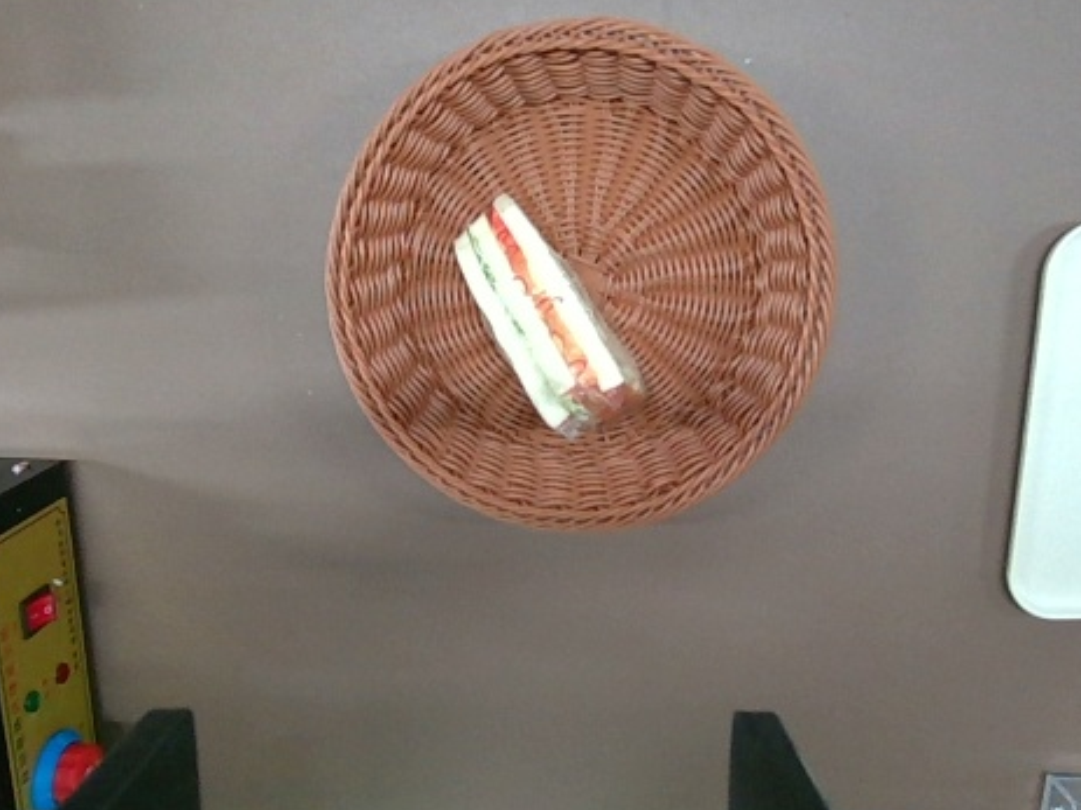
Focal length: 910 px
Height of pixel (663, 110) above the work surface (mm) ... 15
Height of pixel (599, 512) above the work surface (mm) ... 51
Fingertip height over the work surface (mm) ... 439
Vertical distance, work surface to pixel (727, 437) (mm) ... 41
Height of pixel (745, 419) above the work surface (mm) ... 44
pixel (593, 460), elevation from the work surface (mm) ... 22
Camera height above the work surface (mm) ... 583
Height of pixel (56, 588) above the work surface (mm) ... 39
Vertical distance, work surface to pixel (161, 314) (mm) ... 0
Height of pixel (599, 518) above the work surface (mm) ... 55
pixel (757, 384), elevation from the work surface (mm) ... 36
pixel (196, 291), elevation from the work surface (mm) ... 0
